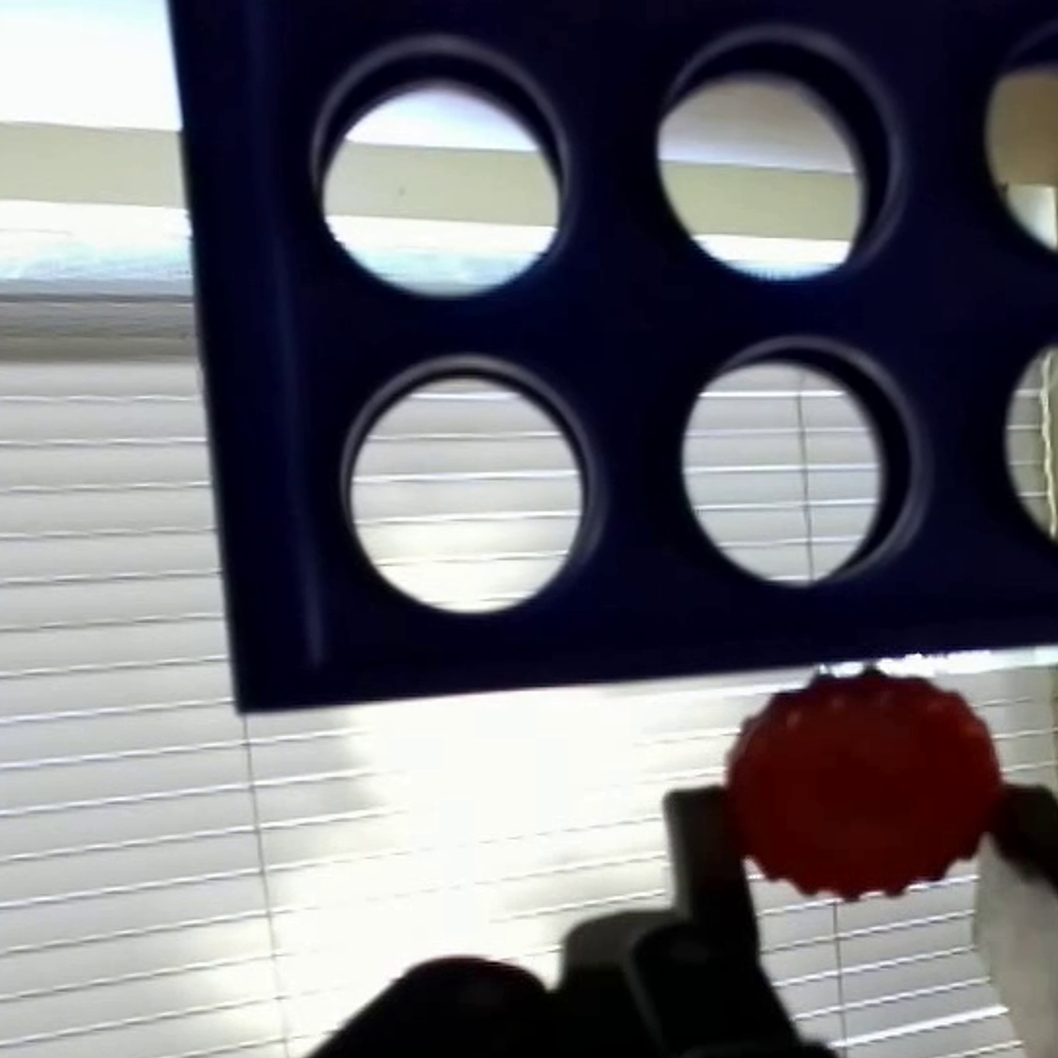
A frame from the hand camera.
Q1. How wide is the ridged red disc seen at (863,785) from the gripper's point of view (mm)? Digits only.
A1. 30

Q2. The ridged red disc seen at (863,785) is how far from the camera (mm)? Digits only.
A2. 155

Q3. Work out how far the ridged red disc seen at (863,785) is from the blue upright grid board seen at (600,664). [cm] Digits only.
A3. 3.1

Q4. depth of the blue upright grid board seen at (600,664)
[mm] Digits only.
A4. 154

